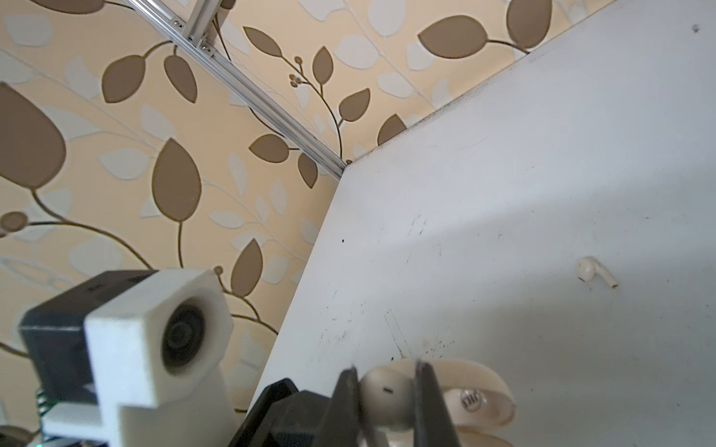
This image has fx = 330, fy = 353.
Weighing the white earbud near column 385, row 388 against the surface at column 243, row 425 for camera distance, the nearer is the white earbud near column 385, row 388.
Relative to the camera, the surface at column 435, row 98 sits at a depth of 63.4 centimetres.
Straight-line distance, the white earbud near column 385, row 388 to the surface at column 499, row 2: 56.7 centimetres.
